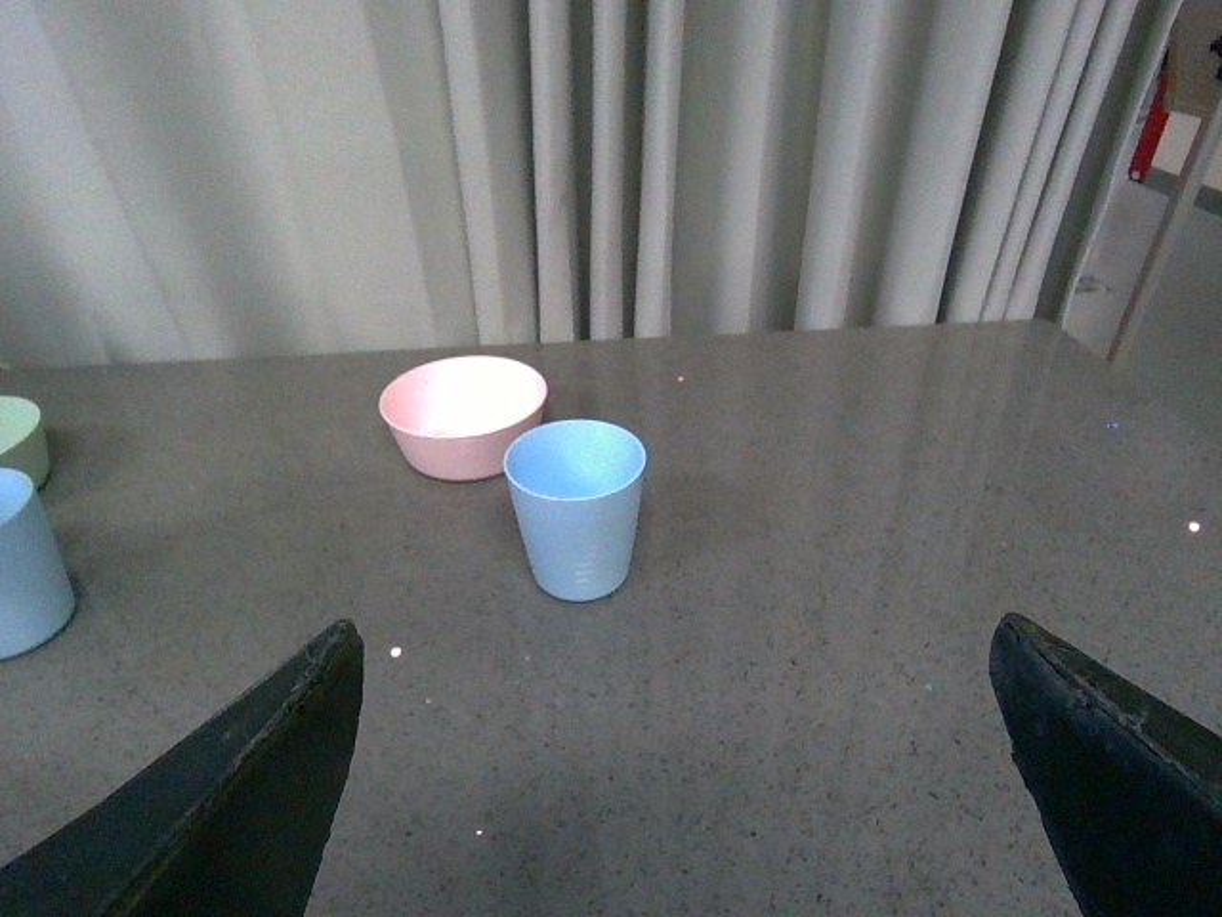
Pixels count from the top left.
Please say whether the blue cup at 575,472 is narrow enough for gripper fingers that open to 4.3 cm. Write 1 for yes and 0 for no.
0
Using the wrist camera's axes, express the position of the blue cup at 575,472 relative to the pink bowl at 455,411 as left/right, up/down and forward/back distances.
10.1 cm to the right / 4.7 cm down / 14.5 cm back.
